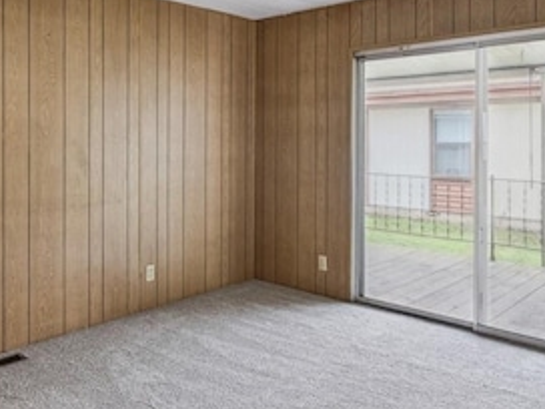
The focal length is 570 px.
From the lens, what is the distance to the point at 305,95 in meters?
4.68

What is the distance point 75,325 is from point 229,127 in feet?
6.70

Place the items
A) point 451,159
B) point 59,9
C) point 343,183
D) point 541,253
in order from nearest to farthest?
point 59,9
point 343,183
point 541,253
point 451,159

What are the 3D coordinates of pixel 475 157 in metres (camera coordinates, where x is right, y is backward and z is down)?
(1.36, -3.88, -0.33)

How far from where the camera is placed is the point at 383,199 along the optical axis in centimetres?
858

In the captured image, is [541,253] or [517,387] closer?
[517,387]

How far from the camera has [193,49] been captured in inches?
175

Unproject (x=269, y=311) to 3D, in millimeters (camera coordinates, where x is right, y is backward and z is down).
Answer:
(-35, -4262, 773)

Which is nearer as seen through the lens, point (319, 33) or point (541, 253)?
point (319, 33)

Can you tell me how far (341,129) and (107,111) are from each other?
1.79 m

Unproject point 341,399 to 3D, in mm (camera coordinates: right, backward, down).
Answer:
(331, -2910, 950)

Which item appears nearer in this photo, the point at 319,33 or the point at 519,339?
the point at 519,339

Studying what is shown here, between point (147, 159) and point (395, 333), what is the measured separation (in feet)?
7.01

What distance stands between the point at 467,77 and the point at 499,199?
153cm

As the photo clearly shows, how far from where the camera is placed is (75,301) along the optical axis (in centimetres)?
379

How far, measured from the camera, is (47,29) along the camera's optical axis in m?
3.45

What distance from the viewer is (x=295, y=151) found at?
4.78m

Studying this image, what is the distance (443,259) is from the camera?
20.6 feet

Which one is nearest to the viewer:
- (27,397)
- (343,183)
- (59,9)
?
(27,397)

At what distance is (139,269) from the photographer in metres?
4.21

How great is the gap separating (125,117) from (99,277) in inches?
45.0

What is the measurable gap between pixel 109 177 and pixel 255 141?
1543 mm

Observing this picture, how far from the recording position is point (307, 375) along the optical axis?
318cm
